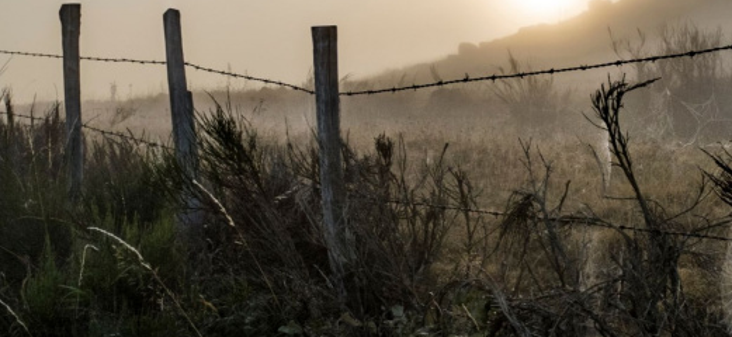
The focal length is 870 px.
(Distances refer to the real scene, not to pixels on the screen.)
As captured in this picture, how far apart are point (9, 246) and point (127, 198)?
1101 millimetres

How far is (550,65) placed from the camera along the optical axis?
40.1 m

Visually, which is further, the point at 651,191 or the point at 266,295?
the point at 651,191

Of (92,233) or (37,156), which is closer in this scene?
(92,233)

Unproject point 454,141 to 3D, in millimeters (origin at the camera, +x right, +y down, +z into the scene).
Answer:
(1355, -420, 13181)

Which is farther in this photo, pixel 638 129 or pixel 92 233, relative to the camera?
pixel 638 129

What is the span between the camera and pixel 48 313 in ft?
13.6

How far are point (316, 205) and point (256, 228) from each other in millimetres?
484

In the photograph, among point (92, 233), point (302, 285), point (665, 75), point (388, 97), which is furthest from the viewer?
point (388, 97)

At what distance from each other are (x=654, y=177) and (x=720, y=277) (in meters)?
5.18

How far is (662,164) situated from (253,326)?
25.0ft

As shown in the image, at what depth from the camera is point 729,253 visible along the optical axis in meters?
4.16

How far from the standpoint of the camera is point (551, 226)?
10.7 feet

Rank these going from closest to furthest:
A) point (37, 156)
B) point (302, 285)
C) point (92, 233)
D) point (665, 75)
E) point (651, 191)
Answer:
point (302, 285) → point (92, 233) → point (37, 156) → point (651, 191) → point (665, 75)

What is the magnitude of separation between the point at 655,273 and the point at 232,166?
243 cm

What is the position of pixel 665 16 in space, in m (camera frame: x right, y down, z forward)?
(17.70, -9.00, 50.20)

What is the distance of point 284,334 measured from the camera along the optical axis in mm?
3782

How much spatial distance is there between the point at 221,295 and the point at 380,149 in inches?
46.7

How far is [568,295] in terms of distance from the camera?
3026 millimetres

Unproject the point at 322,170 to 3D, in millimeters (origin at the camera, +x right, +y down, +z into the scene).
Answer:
(-236, 10, 4740)

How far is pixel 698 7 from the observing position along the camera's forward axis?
2047 inches

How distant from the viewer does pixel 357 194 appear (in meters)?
4.62

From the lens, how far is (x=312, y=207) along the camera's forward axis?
5.34 m
